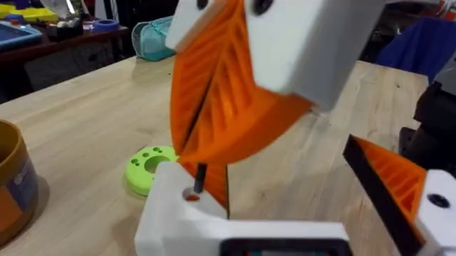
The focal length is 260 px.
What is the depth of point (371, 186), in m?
0.112
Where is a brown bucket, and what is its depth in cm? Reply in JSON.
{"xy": [18, 175], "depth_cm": 26.4}
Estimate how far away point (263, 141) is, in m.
0.104
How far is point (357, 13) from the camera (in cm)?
8.3
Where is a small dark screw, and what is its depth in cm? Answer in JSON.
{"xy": [436, 198], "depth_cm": 9.1}
